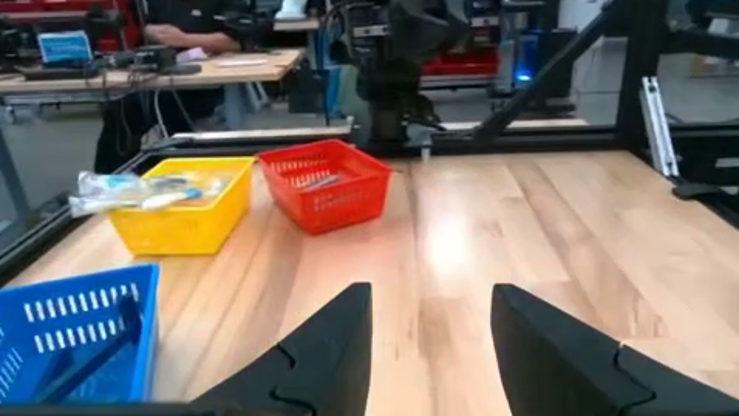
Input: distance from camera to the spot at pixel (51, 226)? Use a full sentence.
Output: The camera depth at the spot at pixel (51, 226) is 551 mm.
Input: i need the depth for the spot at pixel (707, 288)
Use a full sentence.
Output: The distance from the camera to the spot at pixel (707, 288) is 410 mm.
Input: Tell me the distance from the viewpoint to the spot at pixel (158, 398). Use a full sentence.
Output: From the lens, the spot at pixel (158, 398) is about 330 mm away.
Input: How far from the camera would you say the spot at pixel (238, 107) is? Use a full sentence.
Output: The estimated depth of the spot at pixel (238, 107) from the camera is 2360 mm.
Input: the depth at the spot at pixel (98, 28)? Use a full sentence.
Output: The picture puts the spot at pixel (98, 28) at a depth of 2452 mm.
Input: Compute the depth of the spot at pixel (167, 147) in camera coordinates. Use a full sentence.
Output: The camera is separated from the spot at pixel (167, 147) by 796 mm.
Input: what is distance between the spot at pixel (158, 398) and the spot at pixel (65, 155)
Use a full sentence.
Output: The distance of the spot at pixel (158, 398) from the spot at pixel (65, 155) is about 3744 mm.
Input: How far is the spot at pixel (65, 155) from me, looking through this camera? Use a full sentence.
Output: The estimated depth of the spot at pixel (65, 155) from the camera is 3496 mm.
